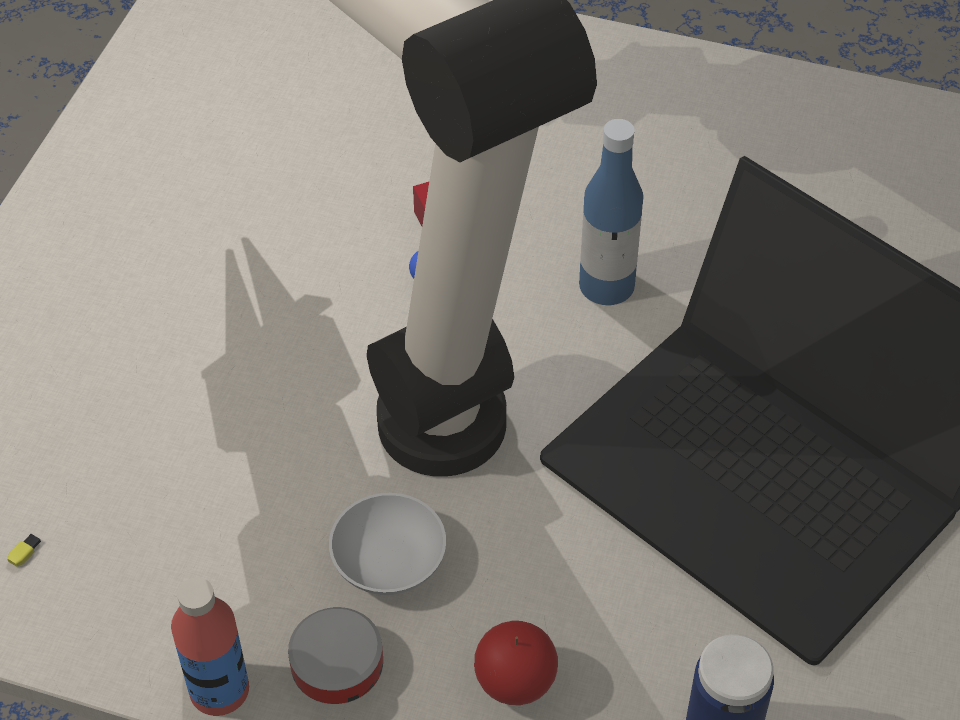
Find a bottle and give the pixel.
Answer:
(611, 221)

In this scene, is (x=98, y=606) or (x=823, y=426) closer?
(x=98, y=606)

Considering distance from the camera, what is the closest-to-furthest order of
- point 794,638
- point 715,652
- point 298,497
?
1. point 715,652
2. point 794,638
3. point 298,497

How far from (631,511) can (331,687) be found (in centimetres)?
34.4

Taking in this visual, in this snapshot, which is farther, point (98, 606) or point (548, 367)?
point (548, 367)

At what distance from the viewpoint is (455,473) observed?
177.4 centimetres

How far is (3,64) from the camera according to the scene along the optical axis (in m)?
3.043

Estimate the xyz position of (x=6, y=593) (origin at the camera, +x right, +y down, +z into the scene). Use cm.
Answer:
(-44.8, 22.1, 170.0)

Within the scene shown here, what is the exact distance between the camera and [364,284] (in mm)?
1937

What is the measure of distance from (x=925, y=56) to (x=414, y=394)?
1.679 meters

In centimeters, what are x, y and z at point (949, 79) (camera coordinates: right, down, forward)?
(78.6, -46.9, 301.0)

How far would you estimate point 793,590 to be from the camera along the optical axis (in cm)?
168.5

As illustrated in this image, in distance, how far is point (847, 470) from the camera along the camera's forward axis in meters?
1.768

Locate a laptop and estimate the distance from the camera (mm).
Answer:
[787, 419], 1806 mm

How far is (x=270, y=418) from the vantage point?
1826mm

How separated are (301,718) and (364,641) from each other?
0.291 ft

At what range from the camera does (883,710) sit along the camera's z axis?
5.318ft

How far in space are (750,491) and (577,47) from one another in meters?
0.609

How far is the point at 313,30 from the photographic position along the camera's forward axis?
86.17 inches
